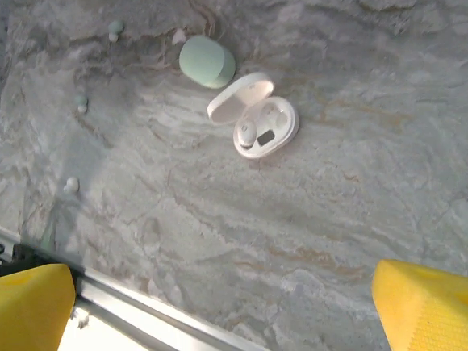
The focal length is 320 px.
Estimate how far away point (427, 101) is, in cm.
20.5
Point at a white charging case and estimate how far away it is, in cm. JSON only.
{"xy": [255, 121], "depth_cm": 26.4}
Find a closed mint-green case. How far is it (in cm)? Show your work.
Location: (206, 62)
Endpoints: (196, 82), (218, 43)
Span in pixels = sqrt((218 - 196)^2 + (82 - 43)^2) = 45 px
Physical span ≈ 4.1 cm
Distance = focal length * physical span / span in pixels = 320 * 4.1 / 45 = 29.2 cm
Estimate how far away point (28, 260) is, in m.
0.481
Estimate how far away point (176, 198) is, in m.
0.336
